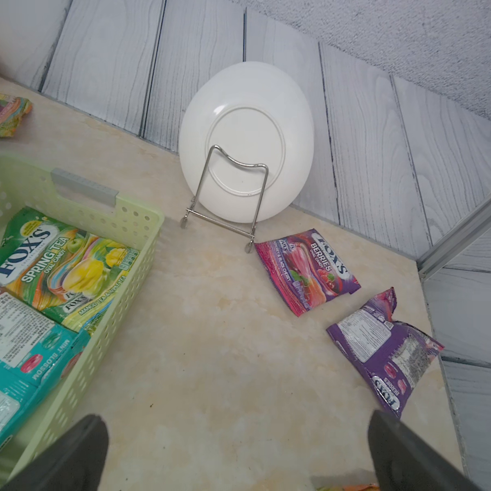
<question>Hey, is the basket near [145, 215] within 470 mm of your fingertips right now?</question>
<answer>Yep.</answer>
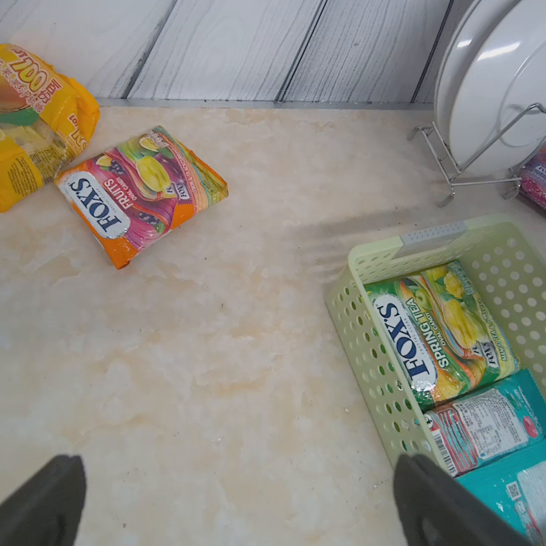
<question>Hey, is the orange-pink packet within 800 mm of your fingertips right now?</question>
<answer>Yep.</answer>
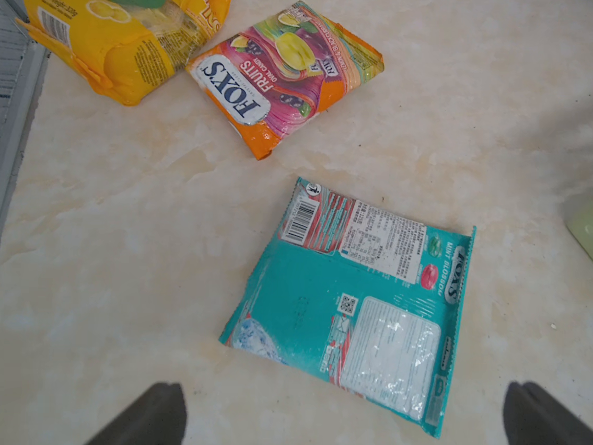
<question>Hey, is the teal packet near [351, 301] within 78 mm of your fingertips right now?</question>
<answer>Nope.</answer>
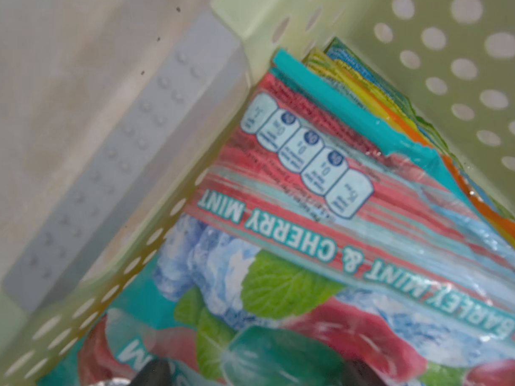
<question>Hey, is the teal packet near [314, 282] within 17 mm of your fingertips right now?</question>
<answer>Nope.</answer>
